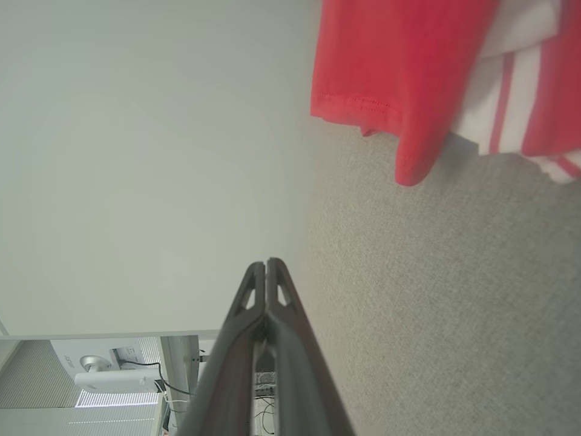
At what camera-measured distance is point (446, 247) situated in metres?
0.17

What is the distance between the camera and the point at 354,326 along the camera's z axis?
0.883 ft

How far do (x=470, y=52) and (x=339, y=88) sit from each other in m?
0.10

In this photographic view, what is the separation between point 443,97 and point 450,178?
0.172ft

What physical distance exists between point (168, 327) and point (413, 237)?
2.668 feet

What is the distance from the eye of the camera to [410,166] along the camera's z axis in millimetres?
161

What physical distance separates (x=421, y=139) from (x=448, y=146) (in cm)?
3.5

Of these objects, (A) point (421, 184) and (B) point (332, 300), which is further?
(B) point (332, 300)

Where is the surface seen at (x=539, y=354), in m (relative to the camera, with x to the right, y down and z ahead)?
(0.103, 0.056, 0.124)

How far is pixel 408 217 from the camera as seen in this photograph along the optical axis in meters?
0.21

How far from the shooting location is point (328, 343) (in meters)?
0.33

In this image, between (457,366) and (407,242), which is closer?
(457,366)

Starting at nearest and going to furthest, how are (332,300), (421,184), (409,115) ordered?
(409,115) → (421,184) → (332,300)

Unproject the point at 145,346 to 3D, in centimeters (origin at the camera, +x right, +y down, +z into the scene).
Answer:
(-55.1, 48.6, 105.5)

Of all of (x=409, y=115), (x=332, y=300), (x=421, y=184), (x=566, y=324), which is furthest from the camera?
(x=332, y=300)

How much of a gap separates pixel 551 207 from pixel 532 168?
1.8 cm

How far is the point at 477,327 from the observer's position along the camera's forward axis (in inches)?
6.02

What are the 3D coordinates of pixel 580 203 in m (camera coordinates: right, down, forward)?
(0.106, -0.005, 0.116)

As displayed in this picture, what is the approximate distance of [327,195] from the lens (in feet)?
1.14

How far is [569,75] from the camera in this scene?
112mm

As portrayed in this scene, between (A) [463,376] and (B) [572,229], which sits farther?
(A) [463,376]

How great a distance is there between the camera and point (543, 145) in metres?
0.12

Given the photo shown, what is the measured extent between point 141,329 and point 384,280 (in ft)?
2.65
